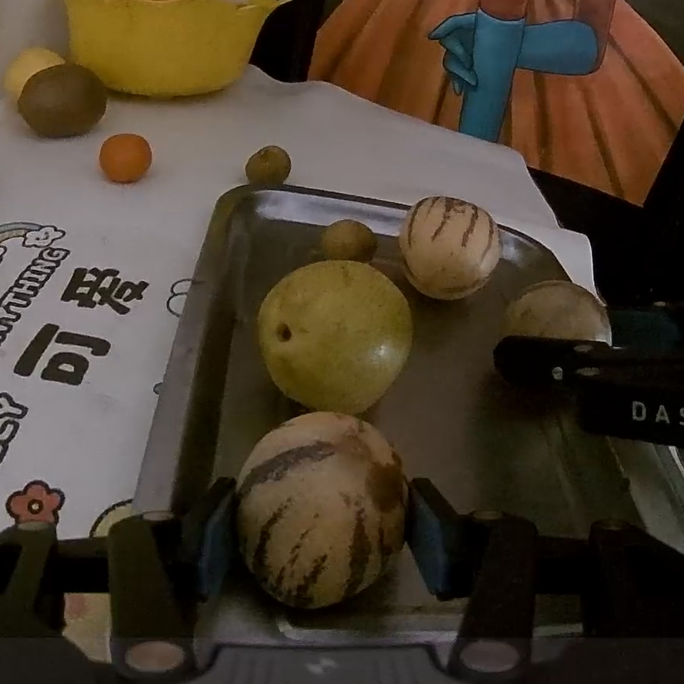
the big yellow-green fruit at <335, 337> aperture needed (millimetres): 50
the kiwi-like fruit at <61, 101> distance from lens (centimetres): 34
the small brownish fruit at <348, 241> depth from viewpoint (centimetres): 28
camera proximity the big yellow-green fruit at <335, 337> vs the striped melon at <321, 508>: striped melon
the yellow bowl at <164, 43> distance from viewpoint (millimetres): 391
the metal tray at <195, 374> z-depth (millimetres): 195
